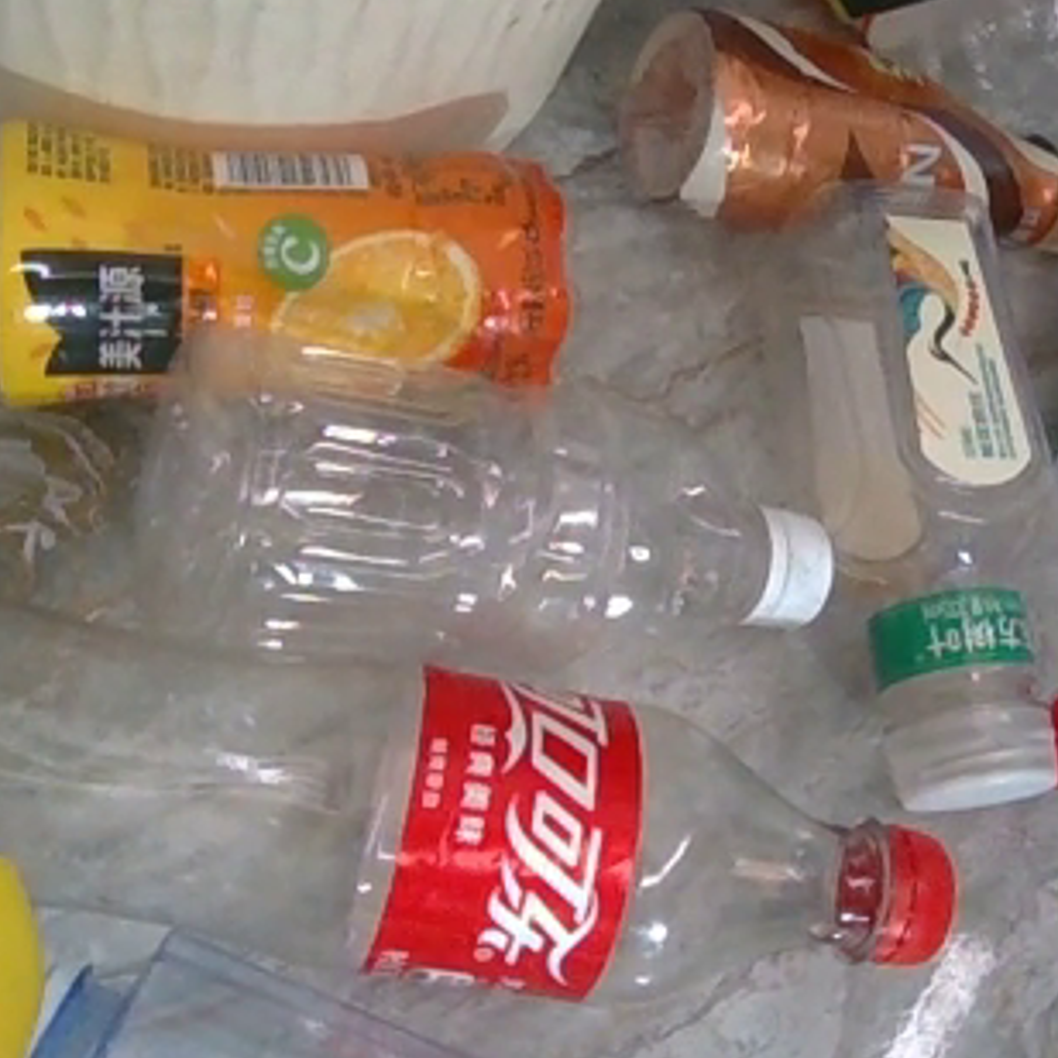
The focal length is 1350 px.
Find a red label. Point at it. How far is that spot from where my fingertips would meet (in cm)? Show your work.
Where the fingertips would meet: pixel (705, 934), depth ≈ 9.3 cm
Red label: pixel (520, 829), depth ≈ 25.6 cm
Forward = object depth − fingertip depth = 25.6 − 9.3 = 16.3 cm
Right of the fingertips ≈ -3.3 cm
Down from the fingertips ≈ 4.1 cm
Straight-line distance = √(forward² + right² + down²) = √(16.3² + (-3.3)² + 4.1²) = 17.1 cm
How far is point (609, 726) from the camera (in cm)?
27.6
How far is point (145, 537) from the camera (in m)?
0.27
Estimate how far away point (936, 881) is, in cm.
29.8
